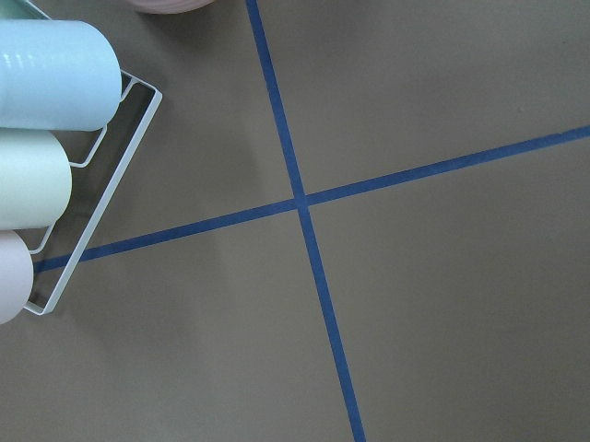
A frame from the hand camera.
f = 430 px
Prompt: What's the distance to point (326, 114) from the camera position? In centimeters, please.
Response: Depth: 38.2 cm.

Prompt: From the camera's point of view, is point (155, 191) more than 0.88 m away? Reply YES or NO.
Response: NO

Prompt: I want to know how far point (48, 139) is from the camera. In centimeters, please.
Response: Somewhere near 28.9 cm.

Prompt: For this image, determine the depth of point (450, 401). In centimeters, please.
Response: 37.1 cm.

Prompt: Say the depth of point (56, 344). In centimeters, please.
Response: I'd say 38.7 cm.

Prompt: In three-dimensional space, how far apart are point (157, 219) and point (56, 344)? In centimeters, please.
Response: Close to 14.6 cm.

